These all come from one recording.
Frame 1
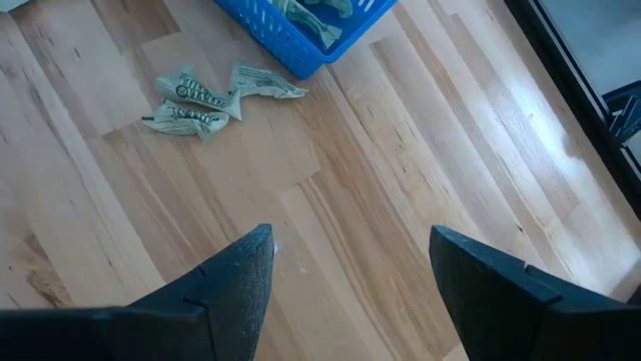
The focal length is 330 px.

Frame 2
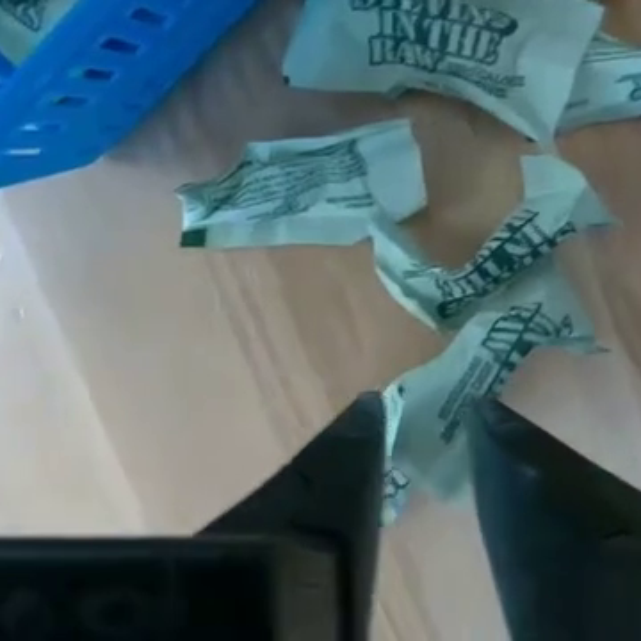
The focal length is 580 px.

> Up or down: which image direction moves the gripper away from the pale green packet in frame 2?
down
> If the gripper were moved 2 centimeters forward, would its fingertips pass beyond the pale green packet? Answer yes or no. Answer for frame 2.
no
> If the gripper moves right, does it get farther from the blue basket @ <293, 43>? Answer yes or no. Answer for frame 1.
yes
